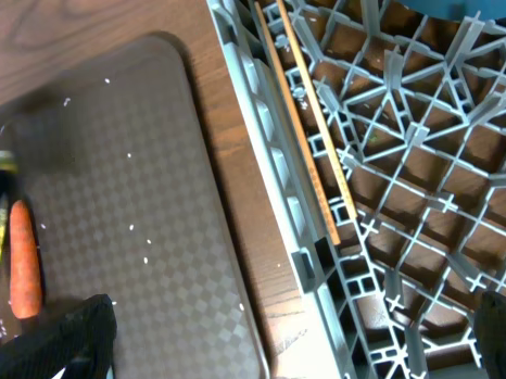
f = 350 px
Prompt: How far is the carrot at 25,275 laterally from where the fingertips are?
(a) 0.32 m to the right
(b) 0.32 m to the left
Response: (b)

Prompt: The carrot at 25,275 — depth?
(a) 0.41 m
(b) 0.67 m
Response: (a)

